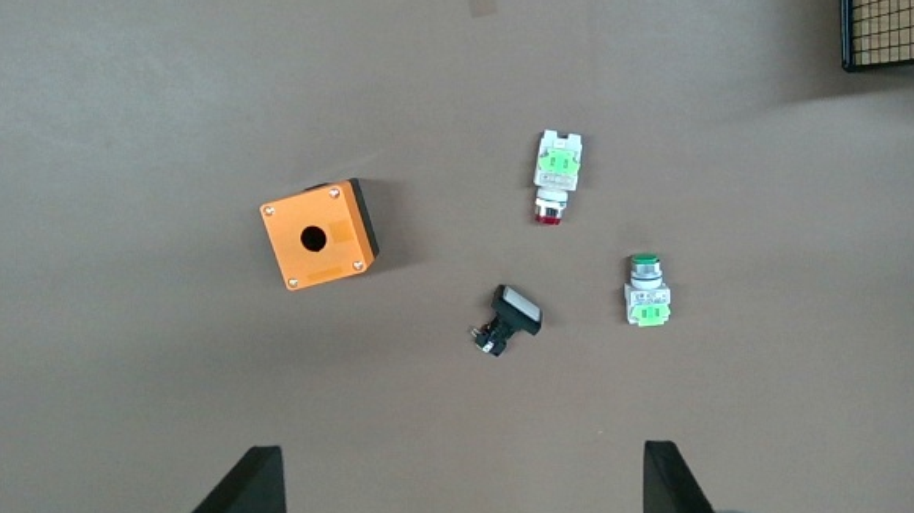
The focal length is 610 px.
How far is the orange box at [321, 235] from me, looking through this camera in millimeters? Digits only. 517
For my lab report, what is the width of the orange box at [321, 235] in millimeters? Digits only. 83
